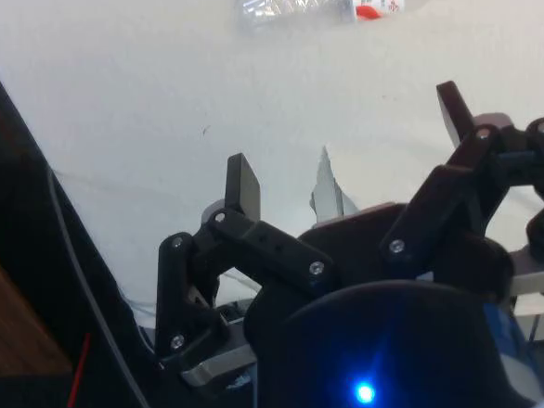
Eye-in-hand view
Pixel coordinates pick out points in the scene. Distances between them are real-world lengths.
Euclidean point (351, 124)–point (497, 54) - 18.2 cm.
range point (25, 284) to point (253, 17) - 81.4 cm.
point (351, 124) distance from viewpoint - 71.2 cm.
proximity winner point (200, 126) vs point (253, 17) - Point (253, 17).
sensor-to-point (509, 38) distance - 63.1 cm.
